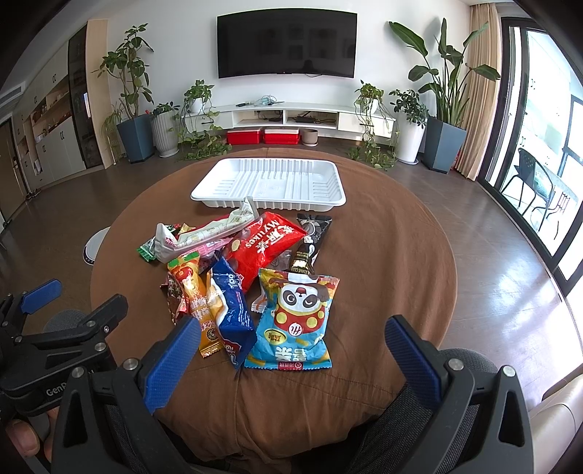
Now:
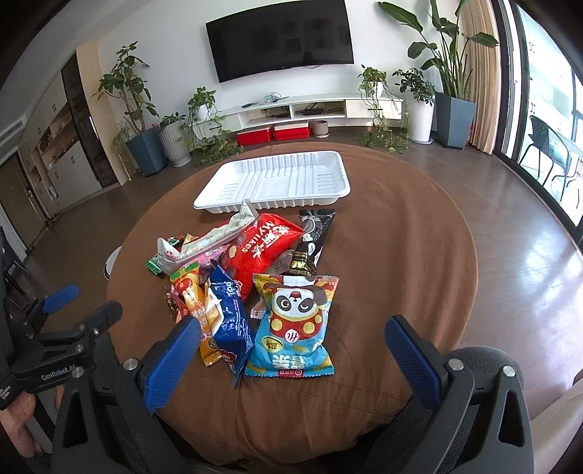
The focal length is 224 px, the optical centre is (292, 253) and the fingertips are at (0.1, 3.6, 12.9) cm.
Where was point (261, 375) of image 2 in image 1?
[261, 367]
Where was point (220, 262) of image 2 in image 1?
[222, 254]
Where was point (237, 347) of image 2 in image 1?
[244, 337]
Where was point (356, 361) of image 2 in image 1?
[351, 357]
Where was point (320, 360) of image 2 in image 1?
[320, 354]
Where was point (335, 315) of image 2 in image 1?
[331, 315]
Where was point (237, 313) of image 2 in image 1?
[240, 305]
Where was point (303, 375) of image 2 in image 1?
[302, 368]
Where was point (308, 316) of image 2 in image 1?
[312, 312]
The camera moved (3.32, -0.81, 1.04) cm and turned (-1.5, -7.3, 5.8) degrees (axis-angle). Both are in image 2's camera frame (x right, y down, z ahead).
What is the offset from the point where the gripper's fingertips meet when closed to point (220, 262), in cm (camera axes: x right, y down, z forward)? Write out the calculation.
Same point in image 1: (222, 254)
Lens distortion: small
Corrected for the turn = (222, 254) rotated by (1.5, 7.3, -5.8) degrees = (252, 254)
Parallax in x = 252 − 220 = 32 px
Pixels from centre = 252 − 292 = -40 px
Depth = (focal length × move right − pixels from centre × move ahead) ÷ parallax = (224 × 3.32 − (-40) × 1.04) ÷ 32 = (743.68 − (-41.6)) ÷ 32 = 785.28 ÷ 32 = 24.5 cm
Right of the camera ≈ -8.2 cm
Down from the camera ≈ 1.1 cm
From the fingertips = (right, down, depth) − fingertips = (-8.2, 1.1, 24.5) − (0.1, 3.6, 12.9) = (-8.3, -2.5, 11.6) cm
Between the fingers? no
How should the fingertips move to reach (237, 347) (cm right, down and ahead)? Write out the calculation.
Same point in image 1: (244, 337)
Lens distortion: small
Corrected for the turn = (244, 337) rotated by (1.5, 7.3, -5.8) degrees = (282, 332)
Parallax in x = 282 − 237 = 45 px
Pixels from centre = 282 − 292 = -10 px
Depth = (focal length × move right − pixels from centre × move ahead) ÷ parallax = (224 × 3.32 − (-10) × 1.04) ÷ 45 = (743.68 − (-10.4)) ÷ 45 = 754.08 ÷ 45 = 16.8 cm
Right of the camera ≈ -4.5 cm
Down from the camera ≈ 7.7 cm
From the fingertips = (right, down, depth) − fingertips = (-4.5, 7.7, 16.8) − (0.1, 3.6, 12.9) = (-4.6, 4.1, 3.9) cm
Between the fingers? no
